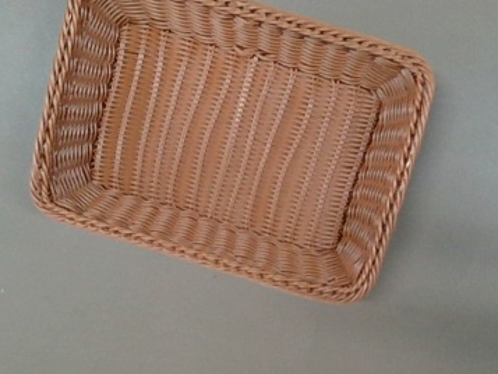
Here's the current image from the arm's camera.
(1) From the image, estimate how long the brown basket really is. In inches, please. A rough figure will do.
Solution: 14 inches
(2) How wide is the brown basket, so I know how far to open the claw (inches)? A rough figure will do.
Solution: 9 inches
